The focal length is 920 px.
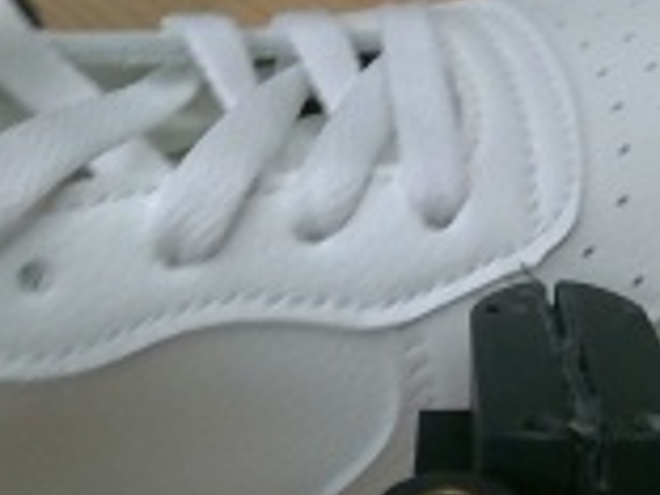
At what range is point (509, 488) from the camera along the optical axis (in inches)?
2.89

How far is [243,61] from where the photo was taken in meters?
0.12

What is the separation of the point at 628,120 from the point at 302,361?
0.06 meters

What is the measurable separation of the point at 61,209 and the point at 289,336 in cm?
2.6

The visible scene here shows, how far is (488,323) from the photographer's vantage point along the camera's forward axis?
91mm

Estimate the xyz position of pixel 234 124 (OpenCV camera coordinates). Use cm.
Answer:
(-1.0, -1.3, 10.5)

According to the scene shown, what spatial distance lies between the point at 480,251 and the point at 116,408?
0.05 meters

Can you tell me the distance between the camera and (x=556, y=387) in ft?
0.26

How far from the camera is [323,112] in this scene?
11.4cm

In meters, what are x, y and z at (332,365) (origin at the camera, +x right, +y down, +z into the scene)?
(0.000, 0.013, 0.103)

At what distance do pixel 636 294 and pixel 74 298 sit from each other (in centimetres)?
5.9

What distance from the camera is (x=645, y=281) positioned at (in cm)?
9.9

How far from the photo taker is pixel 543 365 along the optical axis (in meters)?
0.08

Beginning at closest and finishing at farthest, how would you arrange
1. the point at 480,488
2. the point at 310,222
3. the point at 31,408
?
the point at 480,488, the point at 310,222, the point at 31,408

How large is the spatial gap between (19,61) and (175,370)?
0.167 ft

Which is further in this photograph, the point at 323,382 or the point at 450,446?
the point at 323,382

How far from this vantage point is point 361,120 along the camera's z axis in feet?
0.35

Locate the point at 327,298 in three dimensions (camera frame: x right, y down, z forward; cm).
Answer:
(0.0, 0.6, 10.0)

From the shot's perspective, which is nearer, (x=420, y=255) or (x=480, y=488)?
(x=480, y=488)

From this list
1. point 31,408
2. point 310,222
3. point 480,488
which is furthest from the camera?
point 31,408

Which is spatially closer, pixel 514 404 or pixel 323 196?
pixel 514 404

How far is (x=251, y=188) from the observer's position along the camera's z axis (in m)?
0.10
